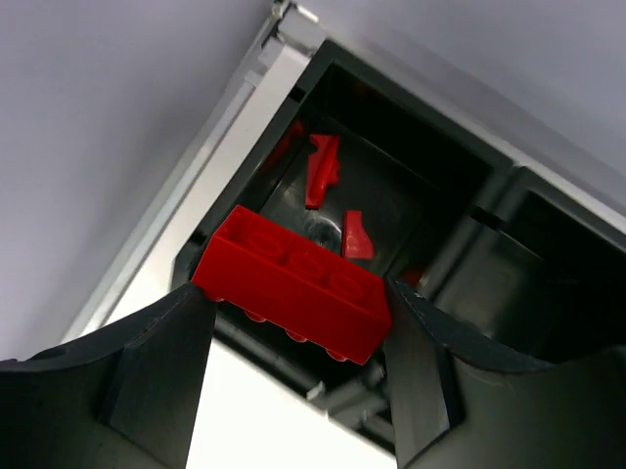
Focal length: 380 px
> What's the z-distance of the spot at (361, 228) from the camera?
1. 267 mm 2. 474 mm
1. 267 mm
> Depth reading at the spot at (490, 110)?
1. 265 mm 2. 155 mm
1. 265 mm
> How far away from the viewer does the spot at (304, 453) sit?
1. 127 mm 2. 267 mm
2. 267 mm
